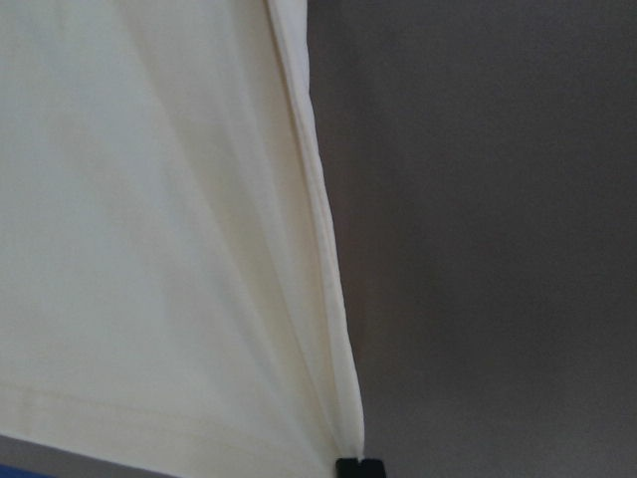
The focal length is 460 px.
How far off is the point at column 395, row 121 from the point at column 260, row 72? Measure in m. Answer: 0.057
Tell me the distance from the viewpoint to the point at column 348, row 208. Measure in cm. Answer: 19.2
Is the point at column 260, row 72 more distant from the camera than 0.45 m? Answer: nope
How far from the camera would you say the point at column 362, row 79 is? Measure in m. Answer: 0.184
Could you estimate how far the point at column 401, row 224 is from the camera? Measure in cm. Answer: 18.8
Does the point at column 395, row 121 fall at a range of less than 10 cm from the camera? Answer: nope
